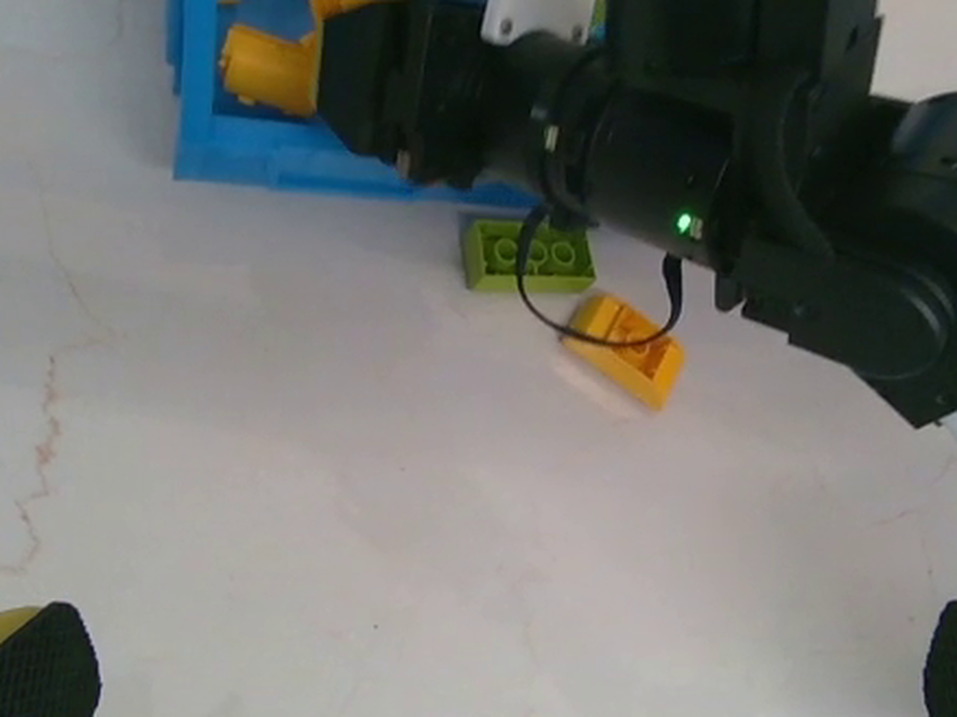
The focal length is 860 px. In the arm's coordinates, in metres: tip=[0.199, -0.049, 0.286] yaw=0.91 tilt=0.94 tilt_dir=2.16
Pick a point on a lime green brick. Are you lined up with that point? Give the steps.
Lime green brick: at (562, 261)
Where the gripper would land if lowered vertically: (218, 697)
Error right in the picture ≈ 0.147 m
Error up in the picture ≈ 0.210 m
Picture right, in the arm's axes = (cos(yaw), sin(yaw)) = (cos(0.91), sin(0.91)) = (0.614, 0.790)
Picture up, in the arm's axes = (-sin(yaw), cos(yaw)) = (-0.790, 0.614)
Move = error right · picture right + error up · picture up = 0.147 · (0.614, 0.790) + 0.210 · (-0.790, 0.614) = (-0.076, 0.245) m
New position = tip + move = (0.199, -0.049) + (-0.076, 0.245) = (0.123, 0.196) m
Distance to move = √((-0.076)² + 0.245²) = 0.257 m
Lined up (within 0.02 m)? 0.257 ≥ 0.02, so no
